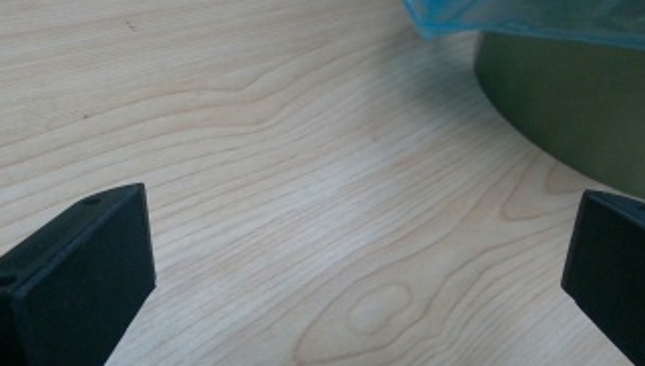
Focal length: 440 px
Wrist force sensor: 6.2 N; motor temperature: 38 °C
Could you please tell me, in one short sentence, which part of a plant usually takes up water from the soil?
The roots usually take up water from the soil.

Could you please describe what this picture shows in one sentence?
Two dark gripper jaws are held over a light wood-grain surface, with a rounded olive-green object and something translucent and blue partly in view at the upper right.

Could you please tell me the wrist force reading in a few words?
It reads 6.2 N.

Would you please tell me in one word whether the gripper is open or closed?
Open

Range to the point seen at (615, 119)?
Approximately 17.3 cm.

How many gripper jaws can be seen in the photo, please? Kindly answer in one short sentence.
Two gripper jaws can be seen.

What's the distance from my viewpoint to pixel (605, 79)?
Approximately 16.8 cm.

